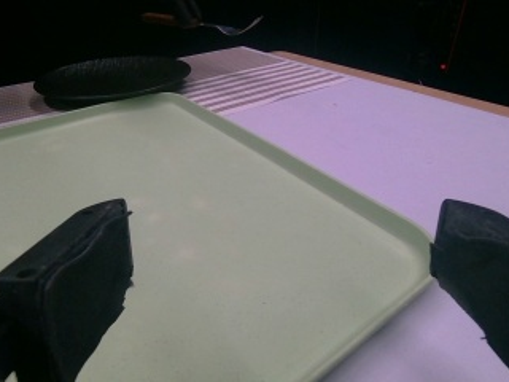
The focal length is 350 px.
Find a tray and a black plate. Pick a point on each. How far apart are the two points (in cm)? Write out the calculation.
Tray: at (282, 265), depth ≈ 19.9 cm
Black plate: at (102, 80), depth ≈ 50.0 cm
Difference in the image plane ≈ 31.0 cm
Depth difference = 50.0 − 19.9 = 30.1 cm
Straight-line distance = √(difference in the image plane² + depth difference²) = √(31.0² + 30.1²) = 43.2 cm
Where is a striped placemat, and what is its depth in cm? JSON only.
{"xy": [239, 78], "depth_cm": 52.9}
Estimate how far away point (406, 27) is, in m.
1.705
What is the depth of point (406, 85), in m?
0.490
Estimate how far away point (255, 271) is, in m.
0.196
